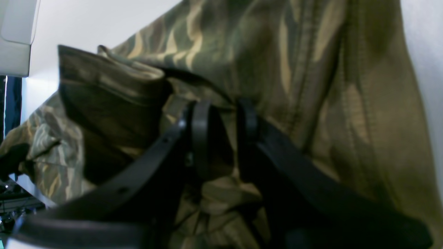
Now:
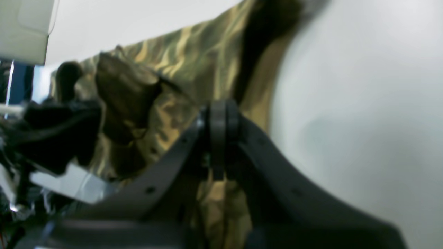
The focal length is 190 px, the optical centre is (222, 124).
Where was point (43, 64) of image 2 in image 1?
[27, 75]
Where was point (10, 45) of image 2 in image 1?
out of view
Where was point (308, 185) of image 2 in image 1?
on the gripper
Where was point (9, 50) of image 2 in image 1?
out of view
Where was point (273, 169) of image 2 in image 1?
on the gripper
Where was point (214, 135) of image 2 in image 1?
on the gripper
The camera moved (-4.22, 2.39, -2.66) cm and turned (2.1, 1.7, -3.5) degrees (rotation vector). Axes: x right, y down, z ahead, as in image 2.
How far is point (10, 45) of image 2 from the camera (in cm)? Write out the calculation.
Same point in image 1: out of view, so can't triangulate
Depth by eye ≈ 56.9 cm
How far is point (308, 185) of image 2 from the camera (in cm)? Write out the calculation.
Same point in image 1: it moves with the camera, so can't triangulate
Depth by eye ≈ 6.1 cm
